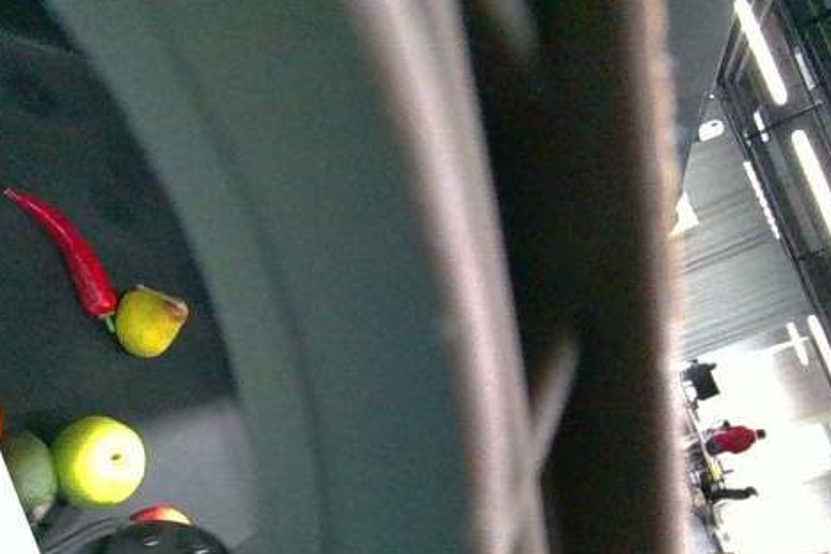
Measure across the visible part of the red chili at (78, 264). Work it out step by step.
Physical size ≈ 13.9 cm
Endpoints: (31, 196), (113, 314)
Size in pixels = sqrt((113 - 31)^2 + (314 - 196)^2) = 144 px
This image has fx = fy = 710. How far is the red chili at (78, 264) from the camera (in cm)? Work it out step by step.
Depth = focal length * physical size / size in pixels = 710 * 13.9 / 144 = 68.5 cm
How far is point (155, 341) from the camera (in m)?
0.74
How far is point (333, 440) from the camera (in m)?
0.08
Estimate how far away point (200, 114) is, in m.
0.07
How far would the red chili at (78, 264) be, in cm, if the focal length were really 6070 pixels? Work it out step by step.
Depth = focal length * physical size / size in pixels = 6070 * 13.9 / 144 = 585.9 cm
